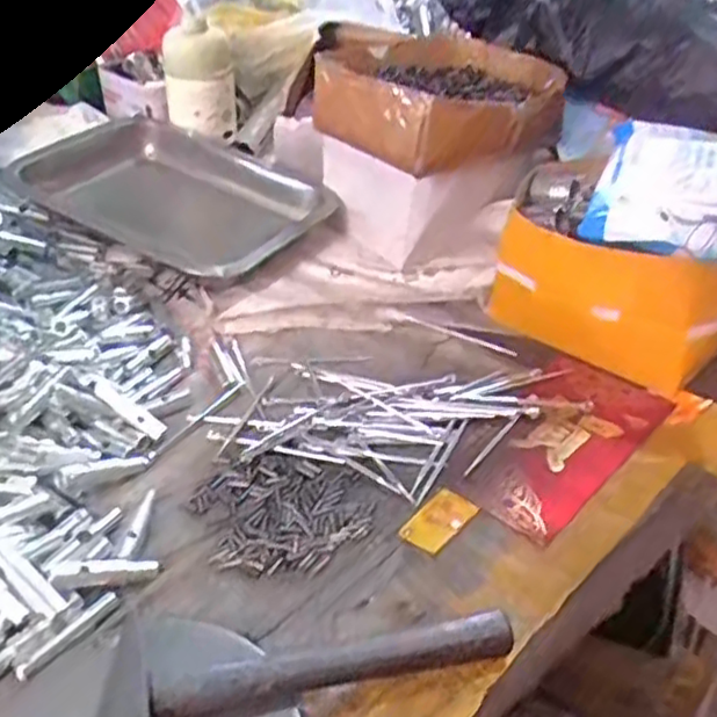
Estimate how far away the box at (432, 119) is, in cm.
61.0
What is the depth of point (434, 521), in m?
0.399
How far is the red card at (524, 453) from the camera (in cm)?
45.6
